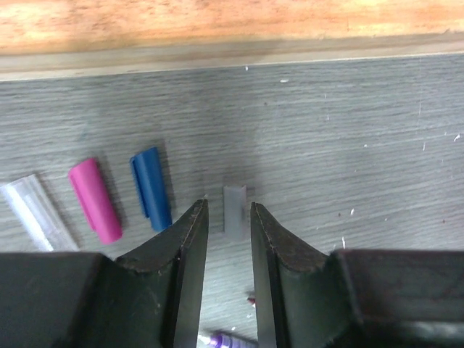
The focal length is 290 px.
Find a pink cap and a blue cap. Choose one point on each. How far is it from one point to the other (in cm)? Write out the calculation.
Pink cap: pixel (84, 175), depth: about 13.0 cm
Blue cap: pixel (146, 166), depth: about 13.5 cm
Gap in the image plane: about 2.7 cm
Depth gap = 13.5 - 13.0 = 0.5 cm
Distance = sqrt(gap in the image plane^2 + depth gap^2) = sqrt(2.7^2 + 0.5^2) = 2.7 cm
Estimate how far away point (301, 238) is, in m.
0.17
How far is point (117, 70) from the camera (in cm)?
12.6
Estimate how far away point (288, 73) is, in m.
0.15
